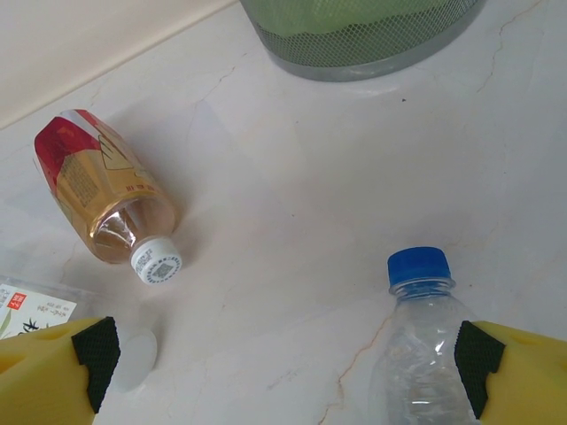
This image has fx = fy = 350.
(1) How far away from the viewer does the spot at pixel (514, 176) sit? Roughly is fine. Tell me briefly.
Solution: 213 mm, roughly.
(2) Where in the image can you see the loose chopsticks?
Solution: This photo doesn't show any loose chopsticks.
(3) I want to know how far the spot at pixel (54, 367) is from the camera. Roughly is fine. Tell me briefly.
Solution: 70 mm.
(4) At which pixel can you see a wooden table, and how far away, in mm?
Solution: I can't tell, because I don't see any wooden table.
